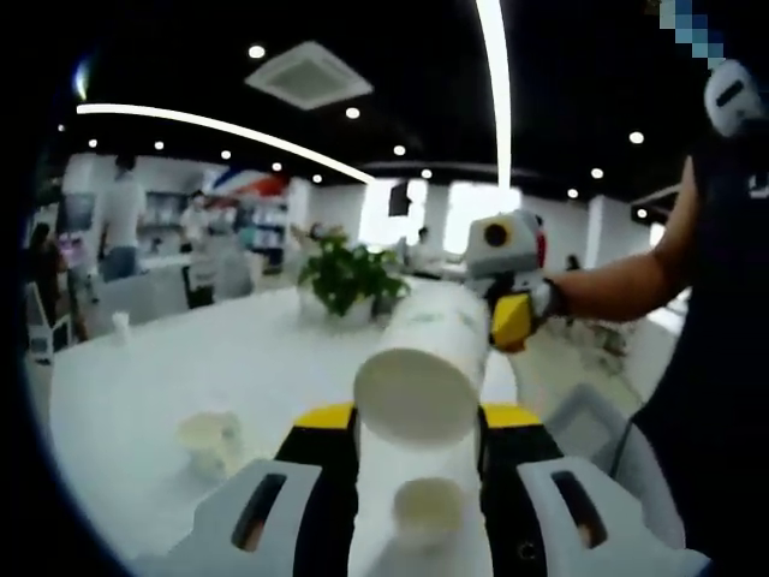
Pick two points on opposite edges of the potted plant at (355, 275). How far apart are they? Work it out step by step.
Physical size ≈ 26.0 cm
Opposite edges: (341, 319), (365, 246)
Apparent size = √((365 - 341)² + (319 - 246)²) = 77 px
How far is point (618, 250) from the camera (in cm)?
336.9
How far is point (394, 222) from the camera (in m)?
5.635
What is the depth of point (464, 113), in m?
2.683
